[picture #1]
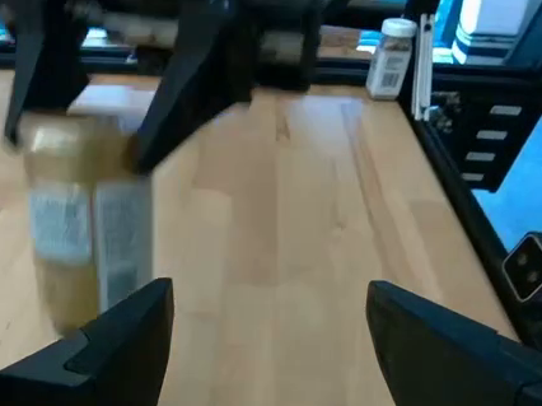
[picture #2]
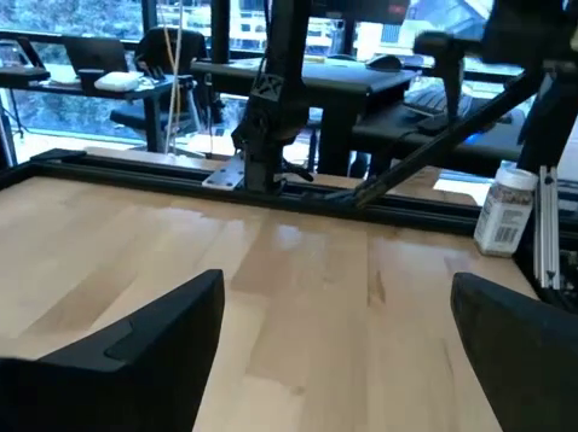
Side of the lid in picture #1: left.
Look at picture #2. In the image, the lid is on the right.
